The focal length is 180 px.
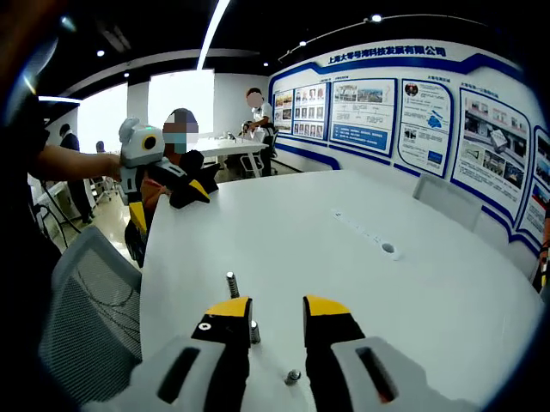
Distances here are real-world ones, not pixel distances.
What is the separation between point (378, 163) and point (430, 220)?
69.06 inches

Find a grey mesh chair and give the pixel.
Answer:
[77,283]

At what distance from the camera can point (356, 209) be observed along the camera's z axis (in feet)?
2.066

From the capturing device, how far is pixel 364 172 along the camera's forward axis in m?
2.309

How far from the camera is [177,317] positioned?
0.776 ft

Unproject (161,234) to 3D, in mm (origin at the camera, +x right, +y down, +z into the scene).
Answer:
(-337, 65, 446)

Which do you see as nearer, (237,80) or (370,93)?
(370,93)

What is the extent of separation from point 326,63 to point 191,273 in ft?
11.213

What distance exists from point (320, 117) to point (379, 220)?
111.56 inches

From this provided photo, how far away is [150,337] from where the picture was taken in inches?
7.29

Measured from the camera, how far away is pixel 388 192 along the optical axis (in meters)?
0.837

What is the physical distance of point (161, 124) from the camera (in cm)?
325.0

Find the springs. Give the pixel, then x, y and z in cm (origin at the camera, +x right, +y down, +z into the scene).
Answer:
(233, 283), at (-7.5, 11.9, 28.0)

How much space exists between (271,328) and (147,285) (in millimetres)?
268

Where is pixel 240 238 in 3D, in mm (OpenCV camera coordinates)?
(-98, 67, 457)

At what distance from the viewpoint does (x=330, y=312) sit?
81mm

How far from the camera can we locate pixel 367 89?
1.811 m

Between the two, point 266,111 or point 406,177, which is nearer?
point 406,177

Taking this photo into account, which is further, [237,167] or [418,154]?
[237,167]
